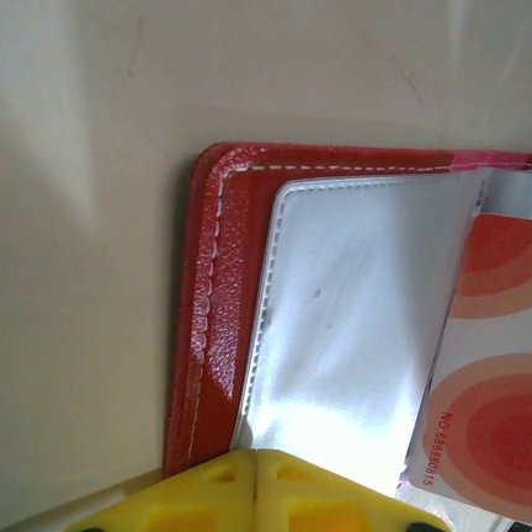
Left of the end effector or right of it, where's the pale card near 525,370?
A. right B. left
A
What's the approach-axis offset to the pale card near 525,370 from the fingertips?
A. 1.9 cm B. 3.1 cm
B
